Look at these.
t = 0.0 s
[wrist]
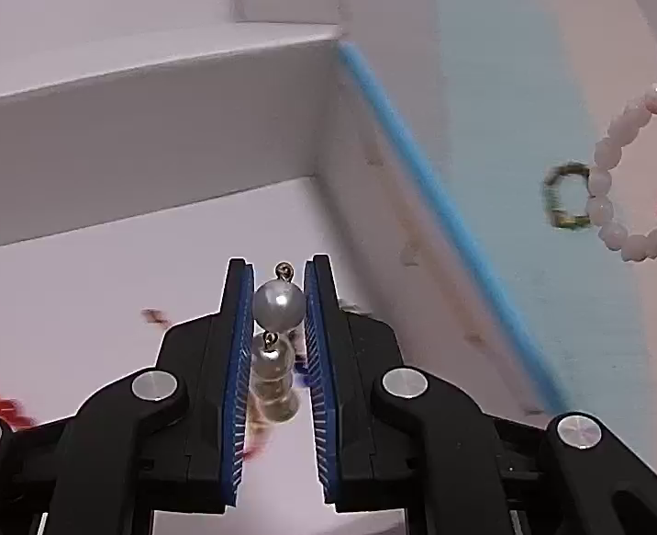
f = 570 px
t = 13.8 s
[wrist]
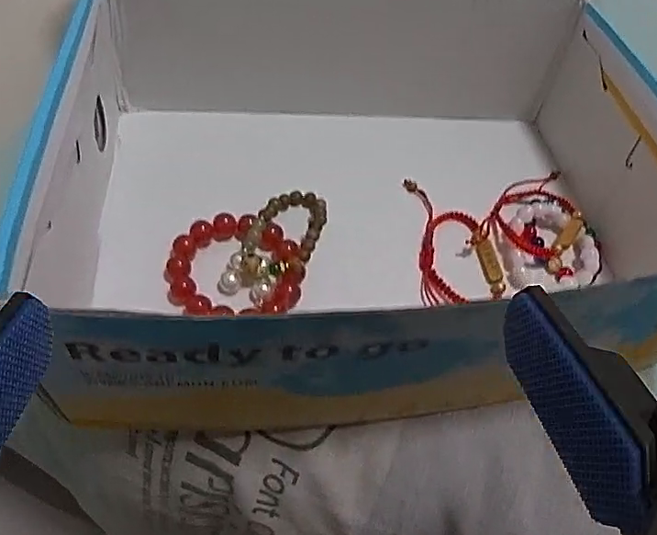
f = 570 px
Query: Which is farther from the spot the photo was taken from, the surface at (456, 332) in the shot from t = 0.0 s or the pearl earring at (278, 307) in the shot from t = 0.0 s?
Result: The surface at (456, 332) in the shot from t = 0.0 s sits farther back.
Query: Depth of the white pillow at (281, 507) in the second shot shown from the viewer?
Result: Somewhere near 27.6 centimeters.
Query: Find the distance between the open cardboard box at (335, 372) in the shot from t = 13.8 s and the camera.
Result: 21.0 centimeters.
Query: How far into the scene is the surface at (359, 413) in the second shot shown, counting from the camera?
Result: I'd estimate 25.9 centimeters.
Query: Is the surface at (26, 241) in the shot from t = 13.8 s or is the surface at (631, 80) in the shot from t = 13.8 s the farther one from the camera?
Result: The surface at (631, 80) in the shot from t = 13.8 s, it's more distant.
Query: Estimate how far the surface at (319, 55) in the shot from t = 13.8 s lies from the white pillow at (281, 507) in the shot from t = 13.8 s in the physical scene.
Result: Around 27.8 centimeters.
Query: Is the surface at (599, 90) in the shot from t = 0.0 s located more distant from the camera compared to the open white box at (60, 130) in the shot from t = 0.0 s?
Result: yes
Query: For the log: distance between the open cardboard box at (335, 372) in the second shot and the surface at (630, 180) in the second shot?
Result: That's roughly 24.3 centimeters.
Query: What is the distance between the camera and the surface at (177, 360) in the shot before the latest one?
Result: Looks like 9.0 centimeters.
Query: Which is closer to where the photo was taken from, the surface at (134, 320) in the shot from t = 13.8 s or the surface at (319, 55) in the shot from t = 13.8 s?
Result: The surface at (134, 320) in the shot from t = 13.8 s, I think.
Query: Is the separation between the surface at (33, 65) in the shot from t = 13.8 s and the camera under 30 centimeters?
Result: no
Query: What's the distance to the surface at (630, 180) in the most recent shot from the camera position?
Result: 32.7 centimeters or so.
